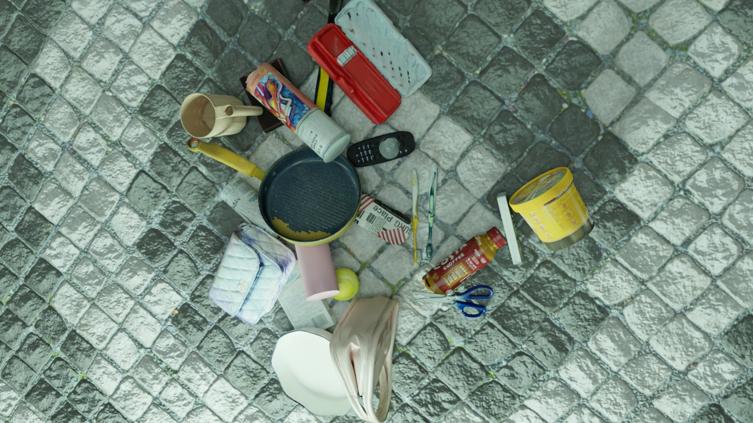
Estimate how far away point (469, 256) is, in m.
1.010
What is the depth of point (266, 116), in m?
1.067
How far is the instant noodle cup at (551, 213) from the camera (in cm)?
97.1
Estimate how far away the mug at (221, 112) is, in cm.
104.5
